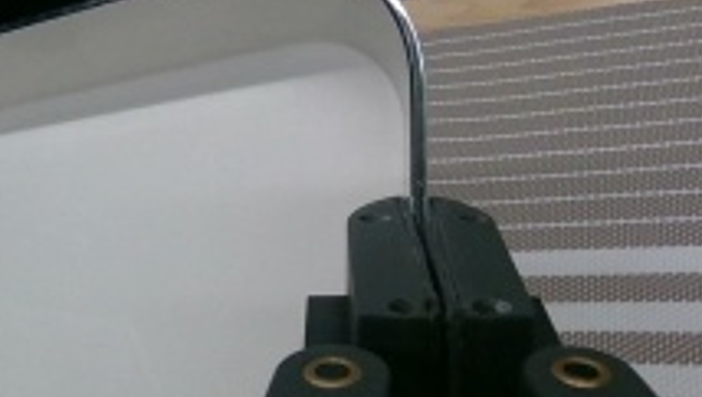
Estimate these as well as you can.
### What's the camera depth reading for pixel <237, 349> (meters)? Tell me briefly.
0.141 m from the camera.

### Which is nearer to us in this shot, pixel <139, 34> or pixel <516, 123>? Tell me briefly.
pixel <139, 34>

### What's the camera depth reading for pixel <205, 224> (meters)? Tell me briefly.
The camera is 0.163 m from pixel <205, 224>.

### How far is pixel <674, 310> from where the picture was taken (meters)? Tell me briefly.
I'd say 0.220 m.

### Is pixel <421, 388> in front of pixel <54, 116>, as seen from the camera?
Yes

